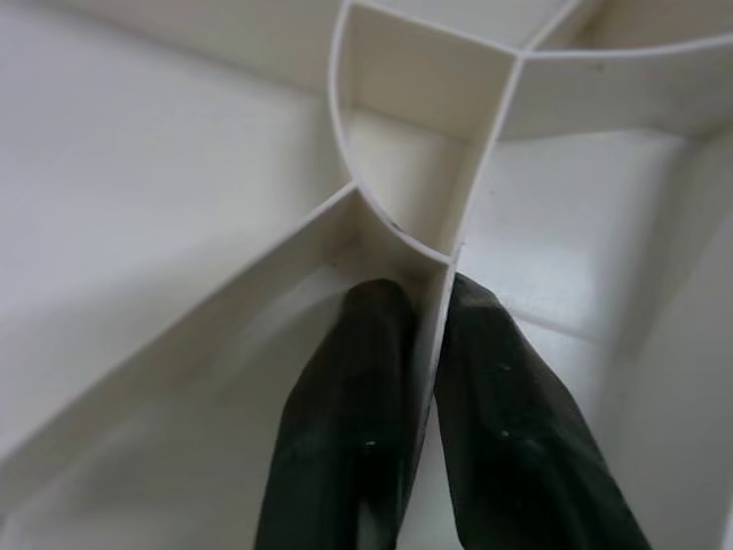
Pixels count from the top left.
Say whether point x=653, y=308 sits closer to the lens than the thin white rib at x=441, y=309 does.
No
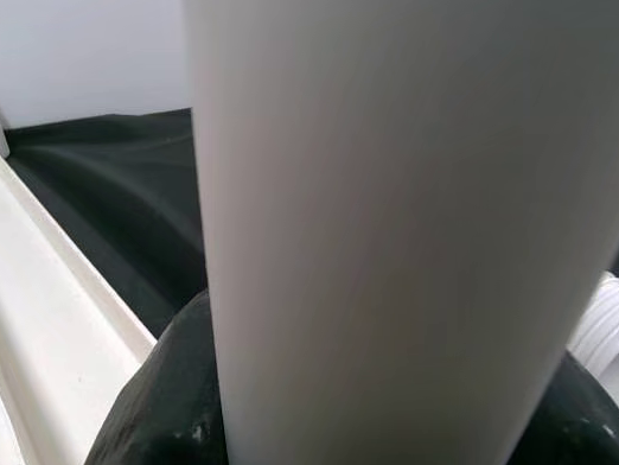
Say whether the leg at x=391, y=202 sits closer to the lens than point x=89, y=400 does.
Yes
